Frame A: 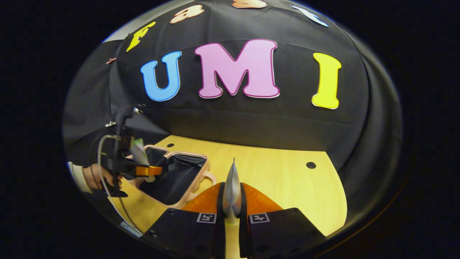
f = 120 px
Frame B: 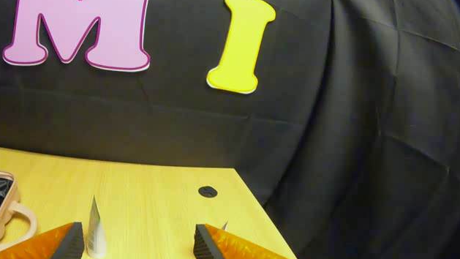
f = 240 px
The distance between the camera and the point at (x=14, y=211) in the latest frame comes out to 0.284 metres.
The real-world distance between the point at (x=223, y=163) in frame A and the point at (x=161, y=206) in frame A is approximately 0.374 metres.
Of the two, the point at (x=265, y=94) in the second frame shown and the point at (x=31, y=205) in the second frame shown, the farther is the point at (x=265, y=94) in the second frame shown.
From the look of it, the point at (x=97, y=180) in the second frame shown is 0.538 metres from the camera.
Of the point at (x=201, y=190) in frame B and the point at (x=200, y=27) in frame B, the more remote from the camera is the point at (x=201, y=190) in frame B.
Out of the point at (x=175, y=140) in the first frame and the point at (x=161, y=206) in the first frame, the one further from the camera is the point at (x=175, y=140) in the first frame.
